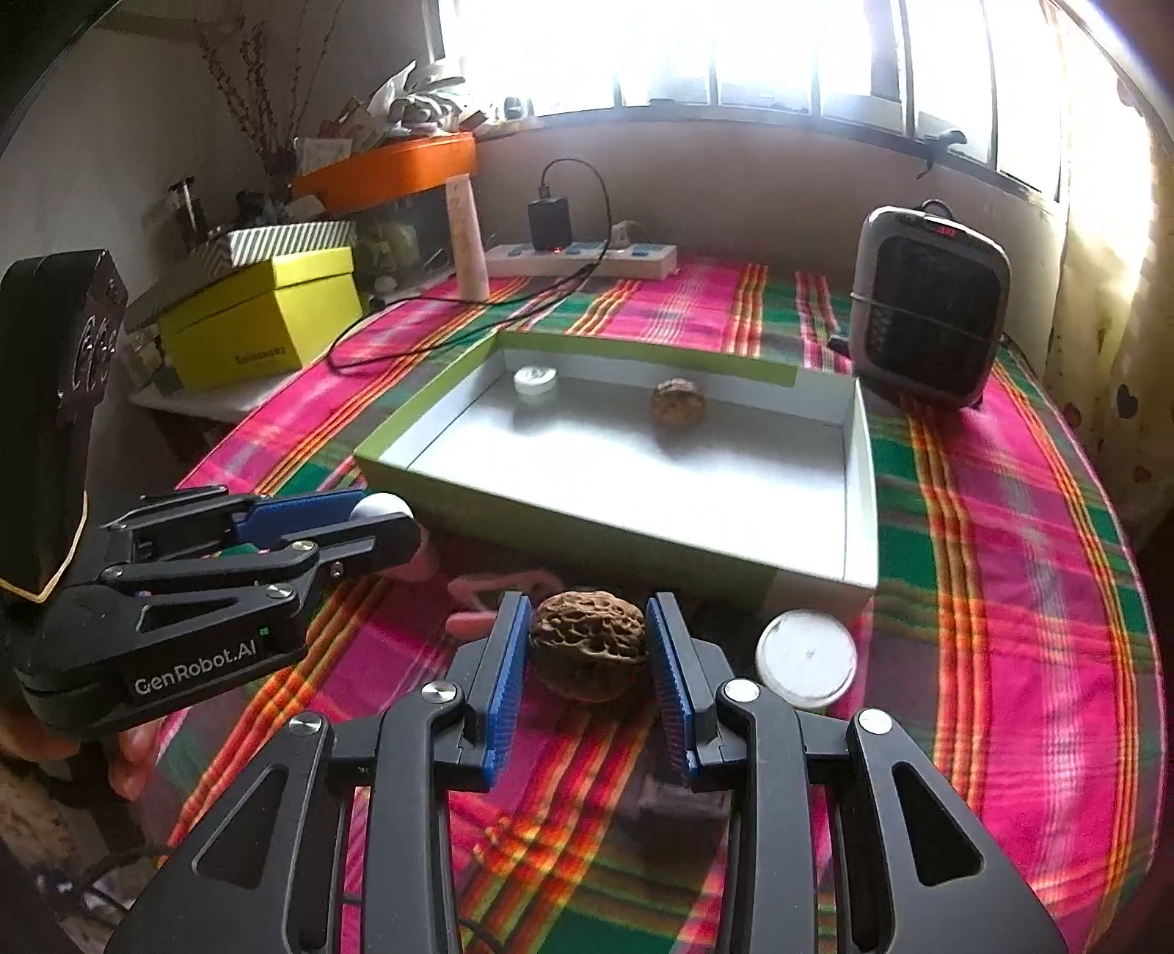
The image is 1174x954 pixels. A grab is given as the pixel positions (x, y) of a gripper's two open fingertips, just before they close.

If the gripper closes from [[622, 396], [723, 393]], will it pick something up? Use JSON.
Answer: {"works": false, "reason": "misses"}

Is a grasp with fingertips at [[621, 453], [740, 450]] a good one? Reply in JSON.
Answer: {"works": false, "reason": "misses"}

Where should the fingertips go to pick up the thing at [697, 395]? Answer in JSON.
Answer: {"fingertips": [[635, 417], [718, 415]]}

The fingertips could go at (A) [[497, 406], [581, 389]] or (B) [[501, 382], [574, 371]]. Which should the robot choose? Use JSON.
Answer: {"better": "A", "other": "misses"}

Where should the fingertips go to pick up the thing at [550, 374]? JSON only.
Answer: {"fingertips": [[500, 401], [577, 387]]}

